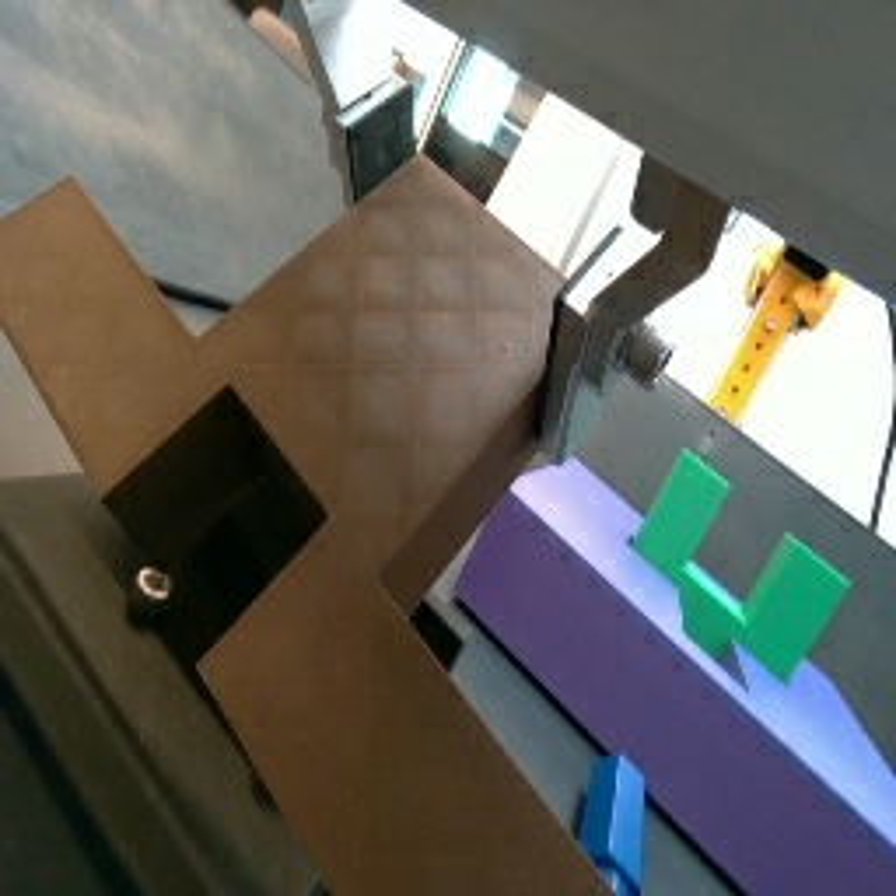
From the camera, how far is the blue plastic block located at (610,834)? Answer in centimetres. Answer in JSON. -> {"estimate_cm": 17.3}
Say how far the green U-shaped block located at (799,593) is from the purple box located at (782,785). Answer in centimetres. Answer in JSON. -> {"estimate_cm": 11.0}
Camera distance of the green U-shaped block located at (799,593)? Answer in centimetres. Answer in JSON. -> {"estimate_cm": 30.4}
